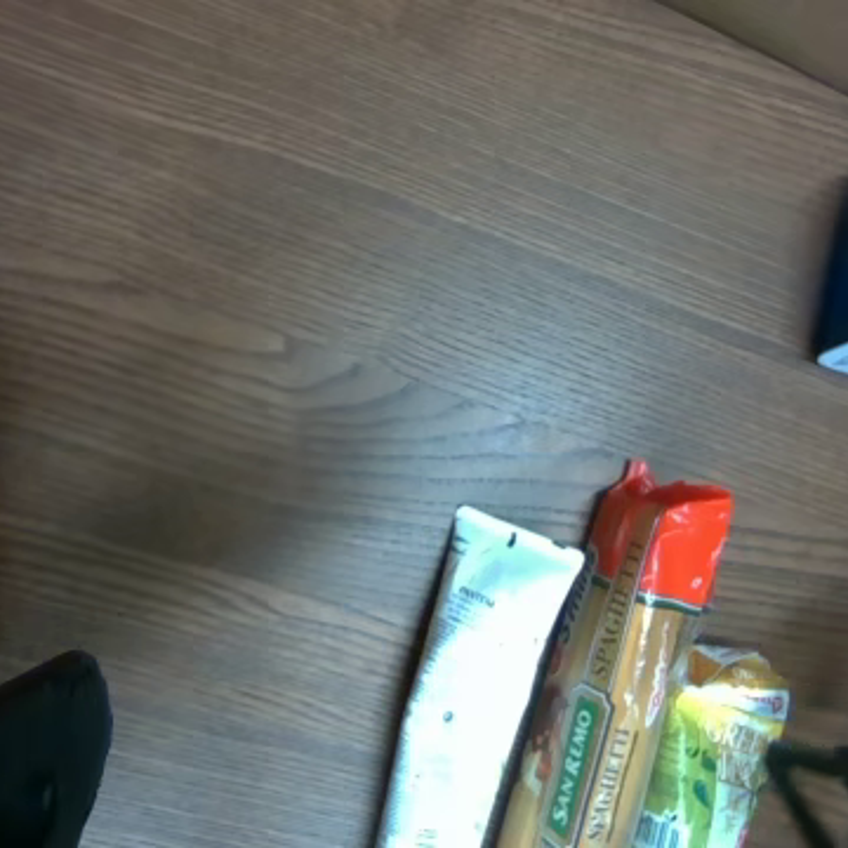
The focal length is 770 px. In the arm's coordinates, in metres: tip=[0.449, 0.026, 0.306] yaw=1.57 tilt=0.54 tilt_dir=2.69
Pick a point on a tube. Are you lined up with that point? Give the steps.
Tube: pixel (507, 568)
Spot straight below the gripper: (344, 502)
Gap right in the picture ~ 0.077 m
Gap up in the picture ~ -0.031 m
Picture right, in the arm's axes = (cos(yaw), sin(yaw)) = (cos(1.57), sin(1.57)) = (0.001, 1.000)
Picture up, in the arm's axes = (-sin(yaw), cos(yaw)) = (-1.000, 0.001)
Move = gap right * picture right + gap up * picture up = 0.077 * (0.001, 1.000) + (-0.031) * (-1.000, 0.001) = (0.031, 0.077) m
Target = tip + move = (0.449, 0.026) + (0.031, 0.077) = (0.480, 0.103) m
Length of the move = sqrt(0.031**2 + 0.077**2) = 0.083 m
Lined up (within 0.02 m)? 0.083 >= 0.02, so no
